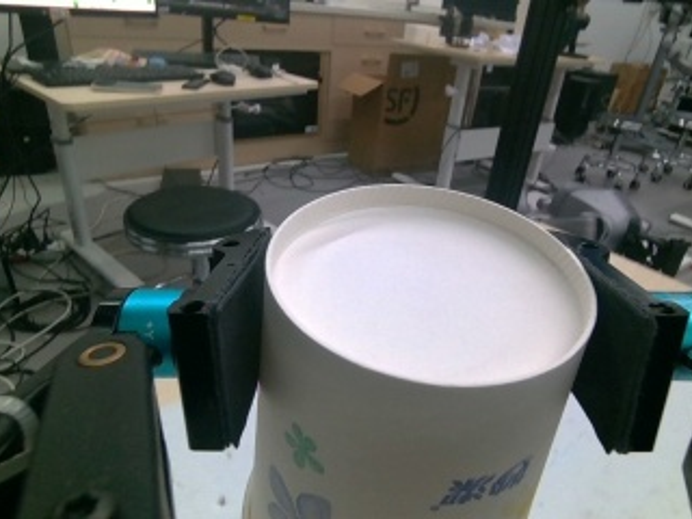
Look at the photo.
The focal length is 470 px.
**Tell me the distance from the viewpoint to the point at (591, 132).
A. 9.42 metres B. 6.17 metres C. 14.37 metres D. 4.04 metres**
D

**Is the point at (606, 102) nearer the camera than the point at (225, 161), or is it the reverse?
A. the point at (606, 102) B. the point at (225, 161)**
B

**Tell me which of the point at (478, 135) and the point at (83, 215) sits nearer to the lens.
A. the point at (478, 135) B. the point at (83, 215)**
B

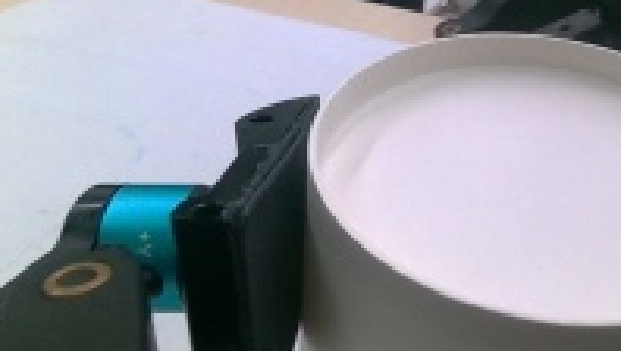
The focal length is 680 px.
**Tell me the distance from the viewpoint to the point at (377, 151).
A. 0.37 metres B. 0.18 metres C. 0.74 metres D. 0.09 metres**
D

